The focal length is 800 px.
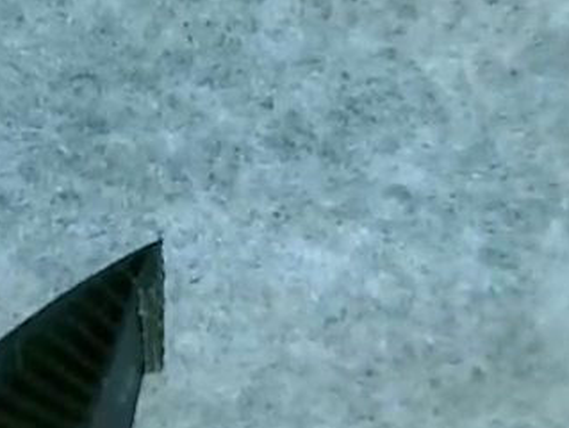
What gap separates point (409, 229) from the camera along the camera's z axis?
0.413ft

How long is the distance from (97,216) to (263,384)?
0.038 m

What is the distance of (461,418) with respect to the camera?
0.136 meters

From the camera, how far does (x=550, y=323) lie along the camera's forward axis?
0.435 feet

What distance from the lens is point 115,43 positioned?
0.371 ft

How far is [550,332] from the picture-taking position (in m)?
0.133

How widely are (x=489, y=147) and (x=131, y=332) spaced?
0.059m

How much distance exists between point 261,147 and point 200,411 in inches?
1.77

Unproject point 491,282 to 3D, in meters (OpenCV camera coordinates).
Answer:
(0.032, 0.010, 0.130)

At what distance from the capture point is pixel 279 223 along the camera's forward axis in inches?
4.87

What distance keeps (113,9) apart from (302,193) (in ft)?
0.128

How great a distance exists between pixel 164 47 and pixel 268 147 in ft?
0.070

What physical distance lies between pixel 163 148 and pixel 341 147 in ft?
0.087

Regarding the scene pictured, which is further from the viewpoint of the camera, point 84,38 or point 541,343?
point 541,343

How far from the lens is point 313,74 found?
11.7cm

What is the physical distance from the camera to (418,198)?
124 mm

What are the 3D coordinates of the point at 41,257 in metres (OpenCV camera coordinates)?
(-0.037, 0.007, 0.122)

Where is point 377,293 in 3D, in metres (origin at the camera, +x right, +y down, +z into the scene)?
(0.014, 0.012, 0.128)

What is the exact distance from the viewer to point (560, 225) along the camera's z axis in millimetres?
128
